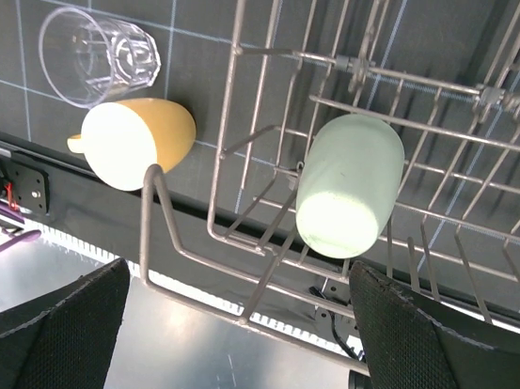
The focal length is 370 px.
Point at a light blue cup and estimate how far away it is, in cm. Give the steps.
Location: (351, 177)
Edge pixels: (301, 174), (395, 198)
Size in pixels = sqrt((395 - 301)**2 + (198 - 174)**2) = 97 px
Actual size ~ 6.4 cm
Distance from the camera = focal length * actual size / size in pixels = 370 * 6.4 / 97 = 24.4 cm
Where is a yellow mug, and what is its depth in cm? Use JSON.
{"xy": [127, 136], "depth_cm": 32.8}
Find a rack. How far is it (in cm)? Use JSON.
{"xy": [491, 99], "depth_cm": 26.6}
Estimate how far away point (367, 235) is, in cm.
22.9
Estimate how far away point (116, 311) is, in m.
0.135
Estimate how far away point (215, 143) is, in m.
0.411
